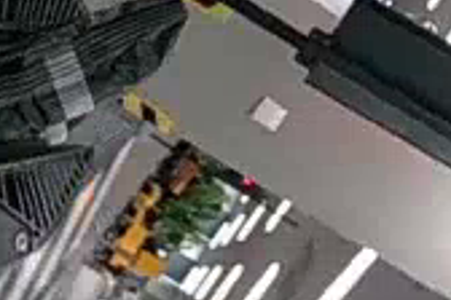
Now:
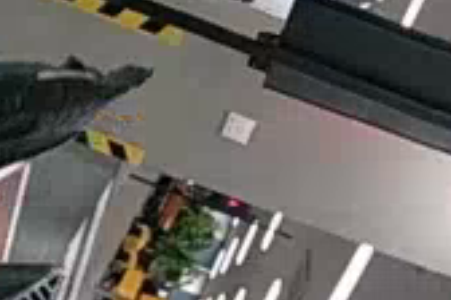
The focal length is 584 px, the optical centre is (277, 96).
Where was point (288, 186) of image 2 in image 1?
[306, 180]
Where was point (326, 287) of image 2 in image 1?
[322, 282]
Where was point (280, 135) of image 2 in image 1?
[309, 129]
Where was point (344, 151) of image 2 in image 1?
[370, 158]
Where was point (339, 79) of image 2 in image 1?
[382, 90]
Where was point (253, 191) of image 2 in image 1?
[272, 179]
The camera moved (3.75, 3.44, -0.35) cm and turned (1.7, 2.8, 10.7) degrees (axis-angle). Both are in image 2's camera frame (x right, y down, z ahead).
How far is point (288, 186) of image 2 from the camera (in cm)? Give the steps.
In image 1: (306, 180)
Lens distortion: small
Corrected for the turn = (306, 180) rotated by (-1.7, -2.8, -10.7) degrees = (294, 193)
Parallax in y = 193 - 186 = 7 px, too small to triangulate
Depth ≈ 263.5 cm
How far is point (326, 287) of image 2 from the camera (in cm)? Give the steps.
In image 1: (322, 282)
Lens distortion: small
Corrected for the turn = (322, 282) rotated by (-1.7, -2.8, -10.7) degrees = (329, 291)
Parallax in y = 291 - 287 = 4 px, too small to triangulate
Depth ≈ 569.5 cm
